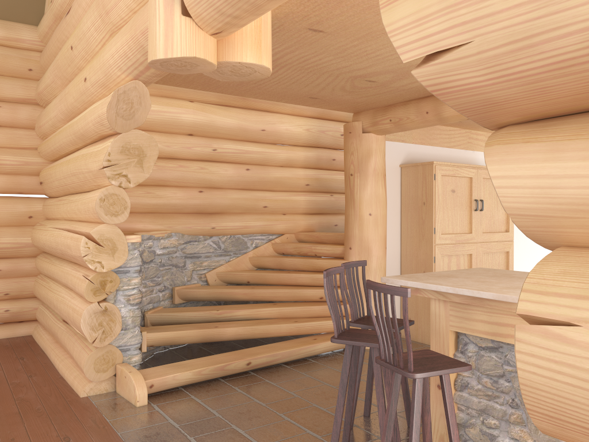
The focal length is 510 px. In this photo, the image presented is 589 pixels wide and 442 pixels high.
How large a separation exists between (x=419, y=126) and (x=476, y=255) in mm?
2271

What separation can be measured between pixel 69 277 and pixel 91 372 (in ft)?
3.62

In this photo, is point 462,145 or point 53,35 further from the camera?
point 462,145

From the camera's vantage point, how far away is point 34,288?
719 cm

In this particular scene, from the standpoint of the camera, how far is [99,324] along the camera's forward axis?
4.78 m

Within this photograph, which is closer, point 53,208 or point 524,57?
point 524,57

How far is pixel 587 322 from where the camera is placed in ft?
3.36

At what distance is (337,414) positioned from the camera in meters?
3.55

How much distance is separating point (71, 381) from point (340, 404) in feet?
9.80

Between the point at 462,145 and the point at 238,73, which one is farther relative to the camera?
the point at 462,145

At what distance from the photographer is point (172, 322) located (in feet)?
19.7

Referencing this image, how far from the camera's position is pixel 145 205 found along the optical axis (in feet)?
20.6

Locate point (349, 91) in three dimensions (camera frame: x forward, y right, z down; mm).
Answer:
(5483, 590, -1394)

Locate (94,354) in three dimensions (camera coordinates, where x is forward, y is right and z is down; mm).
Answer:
(4812, -1886, 1262)

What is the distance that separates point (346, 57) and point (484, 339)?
251 centimetres

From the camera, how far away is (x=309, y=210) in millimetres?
7722

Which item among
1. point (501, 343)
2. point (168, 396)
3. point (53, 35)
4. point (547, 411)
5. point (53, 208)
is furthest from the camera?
point (53, 208)

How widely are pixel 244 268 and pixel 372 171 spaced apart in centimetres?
224

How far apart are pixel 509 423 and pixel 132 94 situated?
356 cm

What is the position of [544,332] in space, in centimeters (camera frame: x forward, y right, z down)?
(108, 53, 24)

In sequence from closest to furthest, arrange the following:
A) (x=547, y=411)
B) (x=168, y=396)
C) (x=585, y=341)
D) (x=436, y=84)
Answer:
(x=585, y=341) → (x=547, y=411) → (x=436, y=84) → (x=168, y=396)

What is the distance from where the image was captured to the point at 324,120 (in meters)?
7.88

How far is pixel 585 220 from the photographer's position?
3.76 ft
